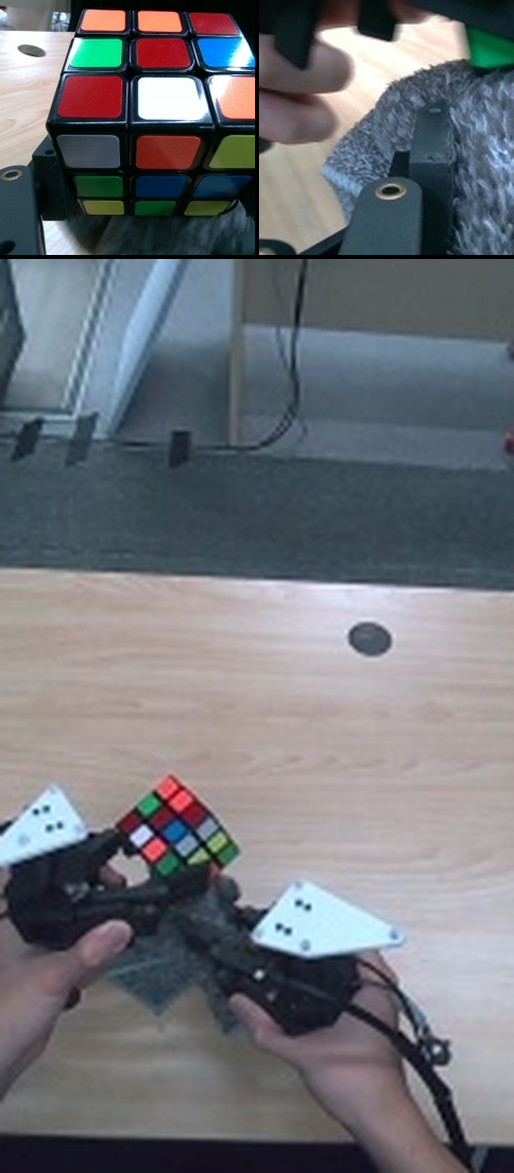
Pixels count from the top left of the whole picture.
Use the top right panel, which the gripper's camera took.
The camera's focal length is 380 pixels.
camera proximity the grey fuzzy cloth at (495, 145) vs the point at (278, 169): The grey fuzzy cloth at (495, 145)
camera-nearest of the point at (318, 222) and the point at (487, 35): The point at (487, 35)
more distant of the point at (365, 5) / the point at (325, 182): The point at (325, 182)
